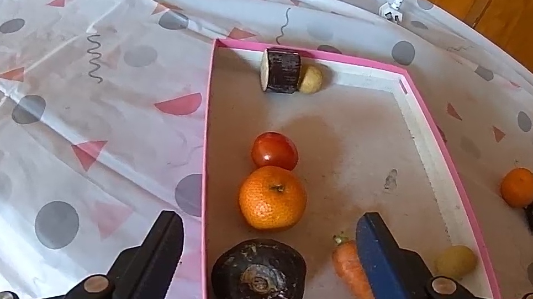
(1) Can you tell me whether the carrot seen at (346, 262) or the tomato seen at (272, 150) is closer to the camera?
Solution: The carrot is in front.
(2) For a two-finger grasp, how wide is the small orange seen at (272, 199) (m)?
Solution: Somewhere near 0.038 m.
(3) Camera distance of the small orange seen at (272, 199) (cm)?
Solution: 18.0 cm.
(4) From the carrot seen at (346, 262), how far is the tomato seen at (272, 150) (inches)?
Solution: Just about 3.3 in.
